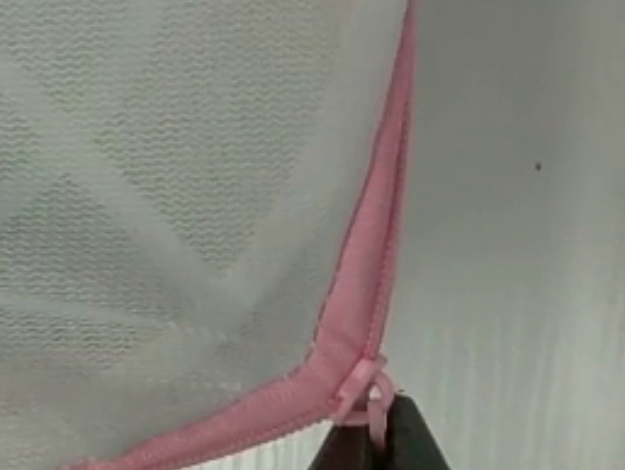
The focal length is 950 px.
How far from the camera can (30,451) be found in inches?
6.00

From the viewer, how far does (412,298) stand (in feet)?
0.832

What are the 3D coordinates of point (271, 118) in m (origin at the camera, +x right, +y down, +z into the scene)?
(-0.006, -0.019, 0.155)

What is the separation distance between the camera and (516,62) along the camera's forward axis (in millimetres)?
247

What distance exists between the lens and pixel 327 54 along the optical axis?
0.156m

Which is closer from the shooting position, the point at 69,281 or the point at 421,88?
the point at 69,281

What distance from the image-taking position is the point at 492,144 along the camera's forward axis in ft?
0.814

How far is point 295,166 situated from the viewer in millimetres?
155

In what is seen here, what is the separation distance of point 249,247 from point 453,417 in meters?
0.117

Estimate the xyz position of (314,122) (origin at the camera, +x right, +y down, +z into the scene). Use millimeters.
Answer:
(1, -18, 155)

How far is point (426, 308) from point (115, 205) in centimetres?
12.0

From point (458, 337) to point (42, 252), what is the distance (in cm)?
12.9

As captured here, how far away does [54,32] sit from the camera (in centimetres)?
15.1

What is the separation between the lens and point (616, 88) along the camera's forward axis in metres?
0.240

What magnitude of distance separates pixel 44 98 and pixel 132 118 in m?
0.013

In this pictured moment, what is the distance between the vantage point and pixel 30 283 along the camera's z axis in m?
0.153

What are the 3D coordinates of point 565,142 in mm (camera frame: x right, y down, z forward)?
(66, -24, 243)

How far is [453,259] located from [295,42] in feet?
0.360

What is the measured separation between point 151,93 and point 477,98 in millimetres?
119
